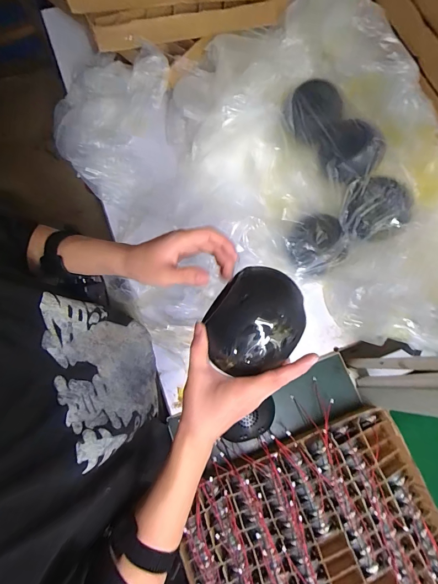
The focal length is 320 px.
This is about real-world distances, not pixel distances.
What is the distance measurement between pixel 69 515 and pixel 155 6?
86.5cm

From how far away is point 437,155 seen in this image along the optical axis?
64.3 cm

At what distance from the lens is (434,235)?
657 mm

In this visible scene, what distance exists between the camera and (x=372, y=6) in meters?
0.57

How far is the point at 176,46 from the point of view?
0.72 metres

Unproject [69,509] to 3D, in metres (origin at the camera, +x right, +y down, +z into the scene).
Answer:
(-0.118, 0.172, 0.254)

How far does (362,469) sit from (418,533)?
137mm

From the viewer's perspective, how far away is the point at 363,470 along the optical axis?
0.60 metres

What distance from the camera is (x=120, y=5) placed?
66.0 centimetres

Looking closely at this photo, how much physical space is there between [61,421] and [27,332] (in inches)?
3.41

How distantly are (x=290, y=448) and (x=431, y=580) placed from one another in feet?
1.03

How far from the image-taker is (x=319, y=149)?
691mm

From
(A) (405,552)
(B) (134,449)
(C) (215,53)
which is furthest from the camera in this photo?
(C) (215,53)

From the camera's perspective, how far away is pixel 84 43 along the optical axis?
103.3 centimetres

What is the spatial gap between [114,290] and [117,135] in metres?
0.35

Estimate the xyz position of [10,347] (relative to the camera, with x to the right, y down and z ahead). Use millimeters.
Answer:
(-176, 47, 271)

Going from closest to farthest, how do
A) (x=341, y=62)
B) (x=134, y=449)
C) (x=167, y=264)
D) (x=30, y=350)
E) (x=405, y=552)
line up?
(x=30, y=350)
(x=167, y=264)
(x=134, y=449)
(x=405, y=552)
(x=341, y=62)

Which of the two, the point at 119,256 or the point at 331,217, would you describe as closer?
the point at 119,256

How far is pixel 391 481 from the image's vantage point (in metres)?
0.60

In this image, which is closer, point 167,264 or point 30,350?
point 30,350

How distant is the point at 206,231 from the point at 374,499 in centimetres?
58.8

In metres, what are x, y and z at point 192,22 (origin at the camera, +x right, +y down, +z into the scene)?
(-0.057, -0.578, 0.691)

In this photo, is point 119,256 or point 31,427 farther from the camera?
point 119,256
